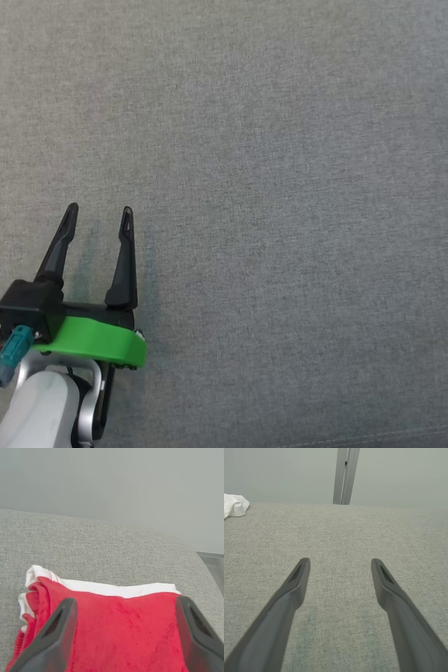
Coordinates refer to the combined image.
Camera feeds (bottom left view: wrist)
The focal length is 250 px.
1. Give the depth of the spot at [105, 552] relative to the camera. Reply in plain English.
From the lens, the spot at [105, 552] is about 0.28 m away.
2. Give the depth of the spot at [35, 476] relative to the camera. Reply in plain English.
From the lens, the spot at [35, 476] is about 0.53 m away.
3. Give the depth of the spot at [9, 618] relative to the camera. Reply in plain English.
From the lens, the spot at [9, 618] is about 0.19 m away.
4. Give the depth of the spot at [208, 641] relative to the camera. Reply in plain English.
From the lens, the spot at [208, 641] is about 0.08 m away.
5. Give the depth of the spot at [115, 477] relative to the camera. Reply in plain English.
From the lens, the spot at [115, 477] is about 0.57 m away.
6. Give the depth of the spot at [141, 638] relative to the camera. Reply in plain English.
From the lens, the spot at [141, 638] is about 0.18 m away.
